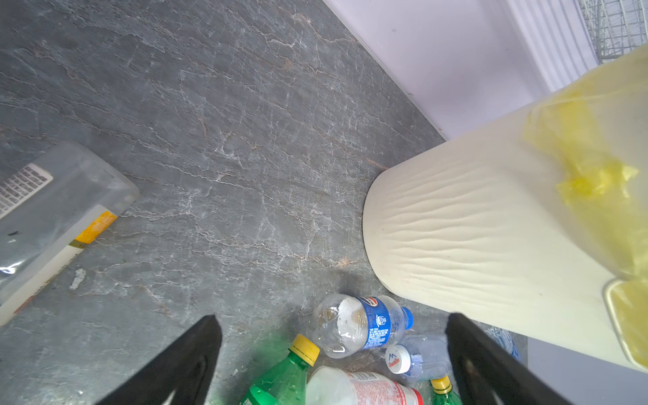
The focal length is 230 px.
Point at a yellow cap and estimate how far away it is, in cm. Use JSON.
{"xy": [302, 348], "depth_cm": 24.2}
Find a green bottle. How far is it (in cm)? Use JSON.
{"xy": [280, 387], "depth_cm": 21.9}
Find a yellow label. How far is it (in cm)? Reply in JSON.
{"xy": [106, 218], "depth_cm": 17.4}
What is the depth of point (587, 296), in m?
0.159
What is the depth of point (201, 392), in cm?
8.4
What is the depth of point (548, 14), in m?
0.350
